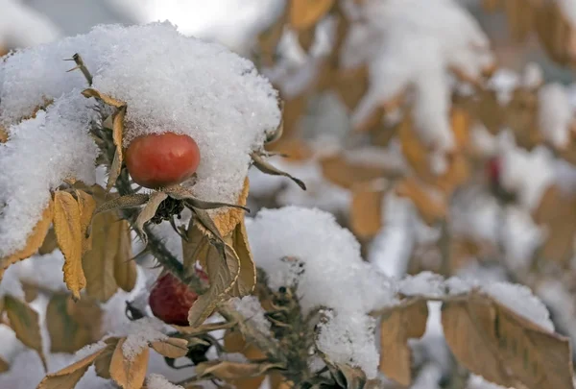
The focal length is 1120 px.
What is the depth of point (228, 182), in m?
0.324
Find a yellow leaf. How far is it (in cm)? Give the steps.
Pixel: (69, 239)
Opposite edges: (61, 190), (78, 298)
Apparent size = √((78 − 61)² + (298 − 190)²) = 109 px
Real size ≈ 3.0 cm
Depth = focal length × real size / apparent size = 1120 × 3.0 / 109 = 30.8 cm
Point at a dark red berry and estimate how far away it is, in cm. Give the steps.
Pixel: (173, 299)
Opposite edges: (160, 319), (197, 270)
Apparent size = √((197 − 160)² + (319 − 270)²) = 61 px
Real size ≈ 2.0 cm
Depth = focal length × real size / apparent size = 1120 × 2.0 / 61 = 36.7 cm
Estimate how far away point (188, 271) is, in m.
0.348
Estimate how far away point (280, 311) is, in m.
0.367
